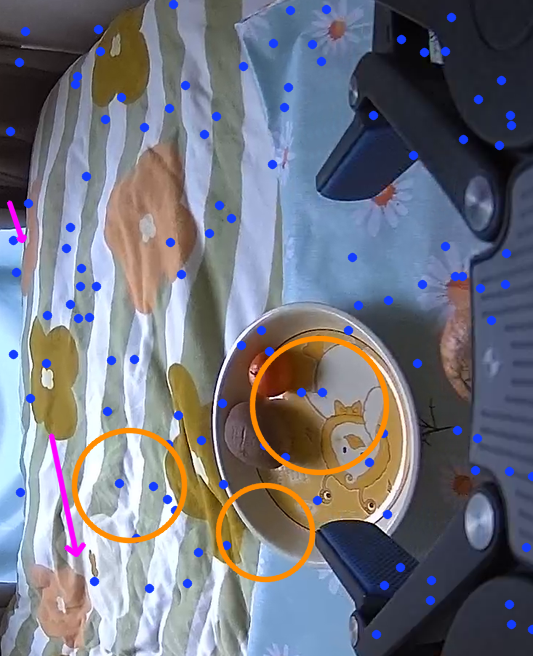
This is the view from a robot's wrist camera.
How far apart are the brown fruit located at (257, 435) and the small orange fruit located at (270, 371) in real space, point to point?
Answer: 0.051 metres
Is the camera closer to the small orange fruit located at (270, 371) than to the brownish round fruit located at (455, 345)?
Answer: No
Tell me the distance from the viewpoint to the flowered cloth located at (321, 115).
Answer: 0.425 metres
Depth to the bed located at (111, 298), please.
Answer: 0.990 metres
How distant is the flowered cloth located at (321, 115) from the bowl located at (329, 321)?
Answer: 0.173 metres
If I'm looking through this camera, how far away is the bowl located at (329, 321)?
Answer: 0.396 metres
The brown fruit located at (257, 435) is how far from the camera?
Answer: 0.422 metres
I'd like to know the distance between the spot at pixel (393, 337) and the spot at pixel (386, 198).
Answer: 0.100 metres
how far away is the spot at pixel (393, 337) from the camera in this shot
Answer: 0.383 metres
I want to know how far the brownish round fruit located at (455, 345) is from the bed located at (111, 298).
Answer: 0.810 metres
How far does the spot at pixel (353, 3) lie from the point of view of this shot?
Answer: 0.386 metres
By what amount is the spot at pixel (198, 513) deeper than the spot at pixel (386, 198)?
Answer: 0.448 metres
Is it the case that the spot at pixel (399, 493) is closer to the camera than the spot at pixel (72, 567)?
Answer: Yes
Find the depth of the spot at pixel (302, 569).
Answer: 0.434 metres
